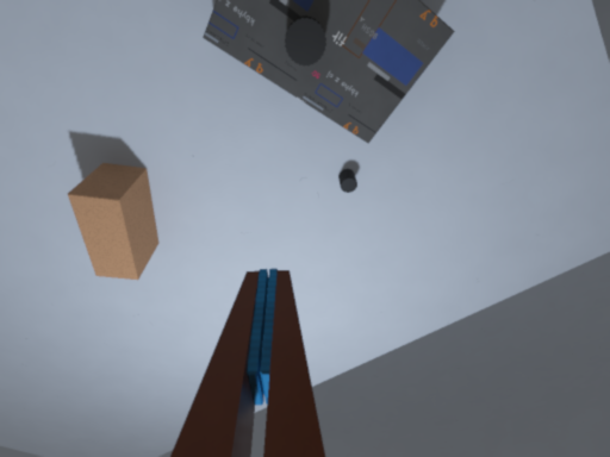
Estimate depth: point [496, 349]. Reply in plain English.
The camera is 70.8 in from point [496, 349].
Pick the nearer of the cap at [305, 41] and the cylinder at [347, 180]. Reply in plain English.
The cap is closer to the camera.
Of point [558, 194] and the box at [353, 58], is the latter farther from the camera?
no
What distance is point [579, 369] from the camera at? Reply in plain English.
76.5 in, roughly.
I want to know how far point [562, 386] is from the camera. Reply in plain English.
Roughly 81.4 in.
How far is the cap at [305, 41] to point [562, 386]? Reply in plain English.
That's roughly 108.9 in.
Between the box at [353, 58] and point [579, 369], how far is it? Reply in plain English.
Somewhere around 101.3 in.
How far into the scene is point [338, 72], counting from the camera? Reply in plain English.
Around 10.2 in.
